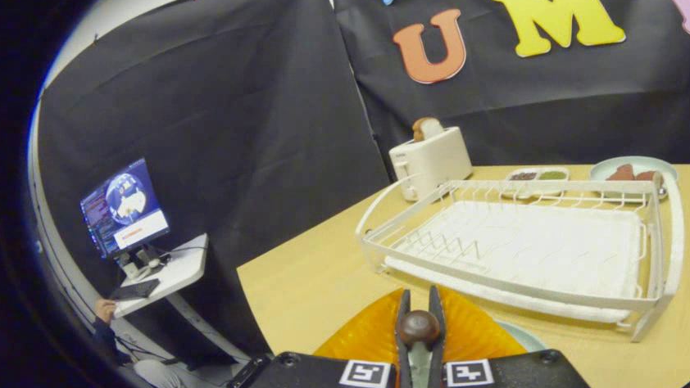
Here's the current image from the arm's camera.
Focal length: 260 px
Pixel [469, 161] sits 26 inches from the camera.
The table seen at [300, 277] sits 19 inches from the camera.
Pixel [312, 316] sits 14 inches from the camera.
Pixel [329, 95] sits 42 inches from the camera.
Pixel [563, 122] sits 21 inches from the camera.
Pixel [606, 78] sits 14 inches from the camera.
